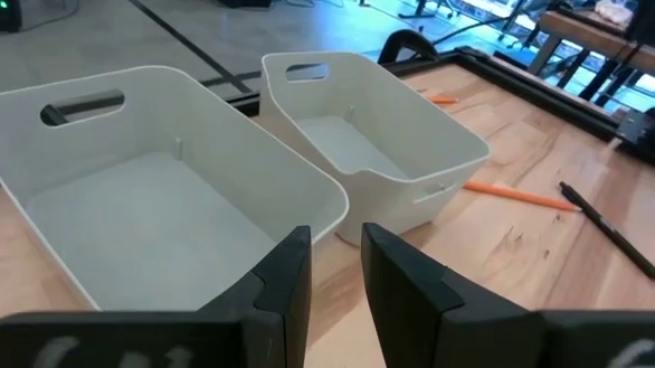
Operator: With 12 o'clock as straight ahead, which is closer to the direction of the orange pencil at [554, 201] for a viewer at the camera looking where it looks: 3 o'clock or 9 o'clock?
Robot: 3 o'clock
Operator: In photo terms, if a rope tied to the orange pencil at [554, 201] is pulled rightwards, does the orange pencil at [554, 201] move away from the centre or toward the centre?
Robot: away from the centre
